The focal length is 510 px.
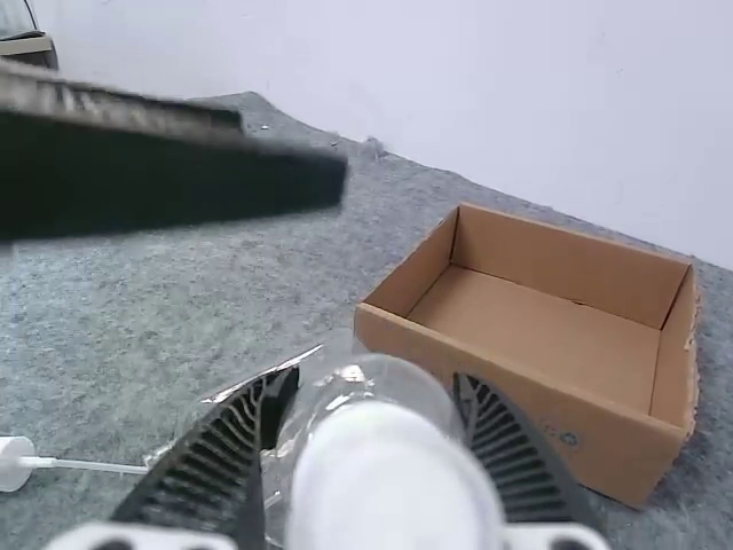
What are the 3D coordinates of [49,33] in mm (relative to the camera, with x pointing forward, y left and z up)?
(996, 636, 468)

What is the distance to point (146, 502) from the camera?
0.082 meters

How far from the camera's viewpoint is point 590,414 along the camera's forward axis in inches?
8.79

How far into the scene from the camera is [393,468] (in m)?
0.088

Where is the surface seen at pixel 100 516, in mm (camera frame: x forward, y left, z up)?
(222, 120, -103)

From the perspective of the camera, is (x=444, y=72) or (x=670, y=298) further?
(x=444, y=72)

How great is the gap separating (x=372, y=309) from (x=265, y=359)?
8.2 centimetres

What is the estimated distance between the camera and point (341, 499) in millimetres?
85

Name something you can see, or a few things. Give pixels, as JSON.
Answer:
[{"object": "bottle", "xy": [364, 398]}]

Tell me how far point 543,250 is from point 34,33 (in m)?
1.105

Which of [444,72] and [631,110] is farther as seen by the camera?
[444,72]

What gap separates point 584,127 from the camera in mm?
447

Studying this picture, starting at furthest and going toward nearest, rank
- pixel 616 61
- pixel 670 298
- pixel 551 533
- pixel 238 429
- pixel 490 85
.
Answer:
pixel 490 85, pixel 616 61, pixel 670 298, pixel 238 429, pixel 551 533

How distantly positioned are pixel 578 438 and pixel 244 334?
19.9 cm

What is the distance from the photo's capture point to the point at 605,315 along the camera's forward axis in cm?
35.5

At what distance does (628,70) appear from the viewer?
1.339ft

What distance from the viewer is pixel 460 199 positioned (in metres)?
0.498
